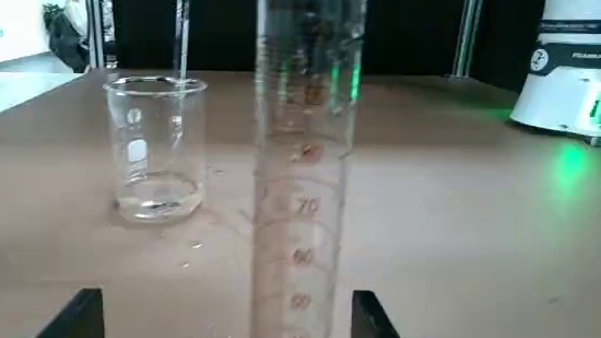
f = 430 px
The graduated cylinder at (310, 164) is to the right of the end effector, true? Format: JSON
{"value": true}

